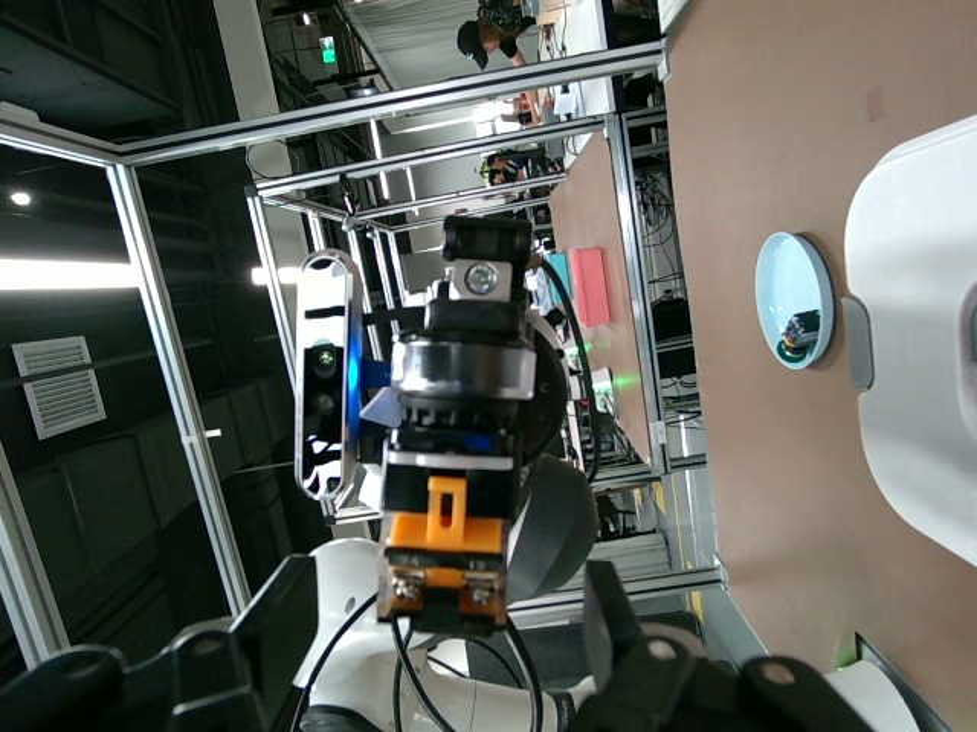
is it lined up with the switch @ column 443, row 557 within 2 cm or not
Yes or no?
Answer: Yes.
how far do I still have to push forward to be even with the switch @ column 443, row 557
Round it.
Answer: Approximately 3 cm.
